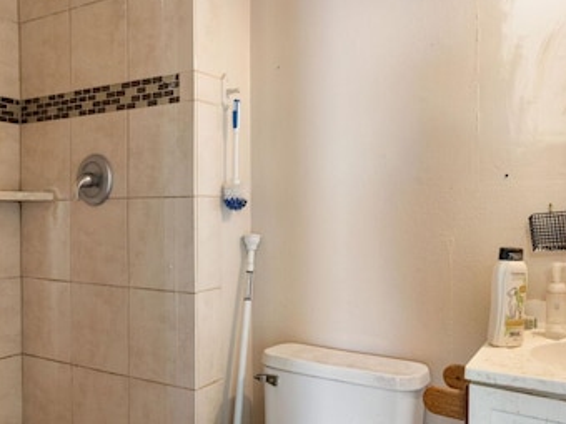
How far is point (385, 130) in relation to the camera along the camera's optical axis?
1.43 meters

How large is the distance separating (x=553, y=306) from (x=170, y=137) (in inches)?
45.8

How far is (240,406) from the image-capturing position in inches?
59.4

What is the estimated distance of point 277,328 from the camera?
63.4 inches

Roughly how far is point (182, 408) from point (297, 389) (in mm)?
362

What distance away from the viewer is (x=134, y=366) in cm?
155

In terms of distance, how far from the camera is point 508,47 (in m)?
1.25

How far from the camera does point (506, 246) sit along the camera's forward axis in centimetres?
123

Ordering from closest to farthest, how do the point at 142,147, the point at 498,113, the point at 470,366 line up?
the point at 470,366 → the point at 498,113 → the point at 142,147

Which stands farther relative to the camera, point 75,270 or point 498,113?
point 75,270

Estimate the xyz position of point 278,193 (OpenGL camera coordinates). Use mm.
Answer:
(-7, 57, -1616)

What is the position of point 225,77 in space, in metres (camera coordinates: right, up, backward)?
(-0.17, 0.42, -1.57)

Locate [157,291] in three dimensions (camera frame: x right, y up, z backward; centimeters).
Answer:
(-38, -25, -151)

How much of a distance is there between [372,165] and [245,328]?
2.13 feet

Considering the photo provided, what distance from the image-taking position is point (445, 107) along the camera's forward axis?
1340 mm

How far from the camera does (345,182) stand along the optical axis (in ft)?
4.89

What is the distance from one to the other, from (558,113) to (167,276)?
46.7 inches

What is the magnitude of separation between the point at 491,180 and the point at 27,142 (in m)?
1.62

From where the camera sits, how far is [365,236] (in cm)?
145

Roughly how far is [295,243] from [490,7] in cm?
89

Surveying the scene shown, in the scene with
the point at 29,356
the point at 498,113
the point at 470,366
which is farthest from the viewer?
the point at 29,356

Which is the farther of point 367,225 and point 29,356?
point 29,356
